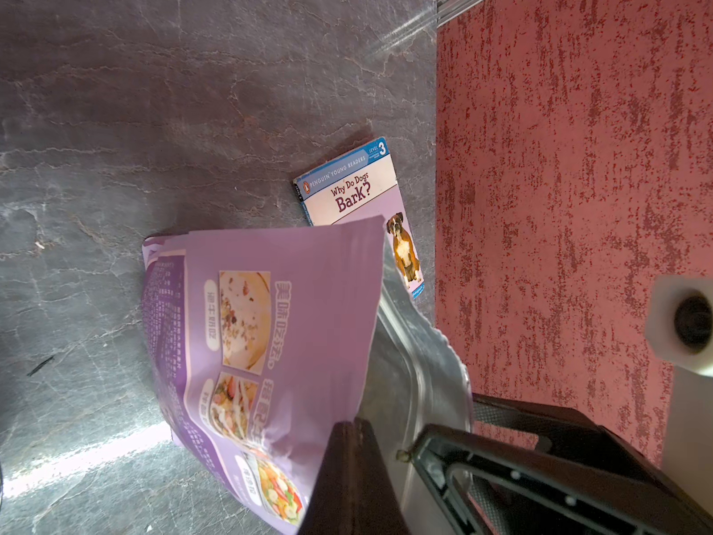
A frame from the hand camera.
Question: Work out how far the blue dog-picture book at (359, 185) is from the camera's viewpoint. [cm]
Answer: It's about 38.7 centimeters away.

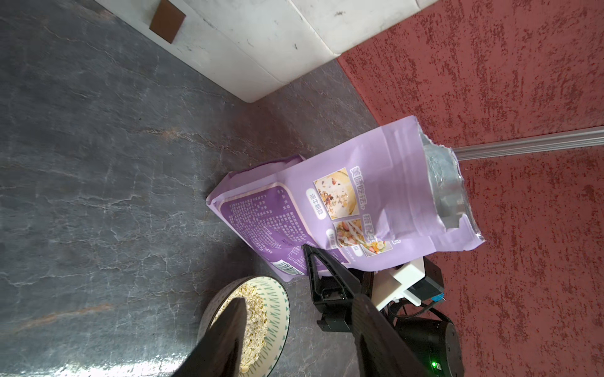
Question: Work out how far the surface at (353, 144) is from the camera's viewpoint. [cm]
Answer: It's about 16.2 centimeters away.

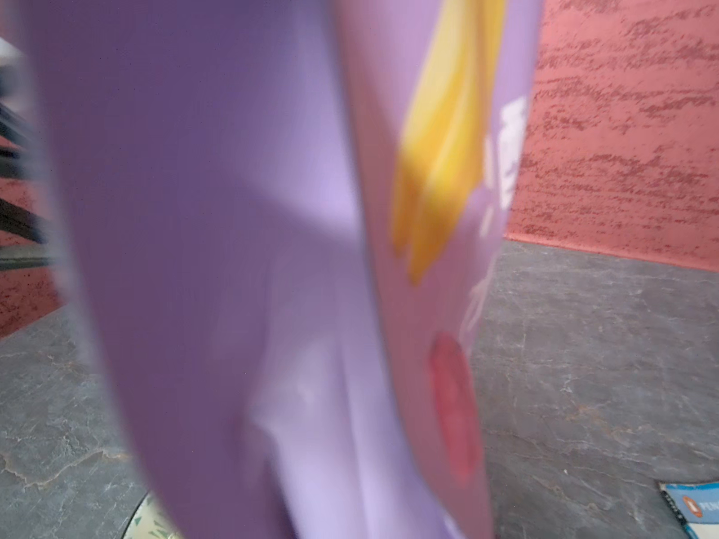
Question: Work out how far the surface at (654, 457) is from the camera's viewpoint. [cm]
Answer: It's about 24.6 centimeters away.

